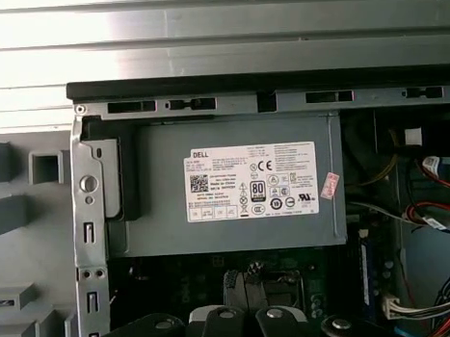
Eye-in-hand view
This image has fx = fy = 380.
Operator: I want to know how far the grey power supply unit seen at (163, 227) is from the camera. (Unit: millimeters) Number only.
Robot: 222
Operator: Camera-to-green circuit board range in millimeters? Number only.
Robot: 360
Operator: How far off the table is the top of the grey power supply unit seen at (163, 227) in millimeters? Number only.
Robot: 155
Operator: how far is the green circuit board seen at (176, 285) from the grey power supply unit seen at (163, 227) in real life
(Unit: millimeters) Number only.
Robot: 163
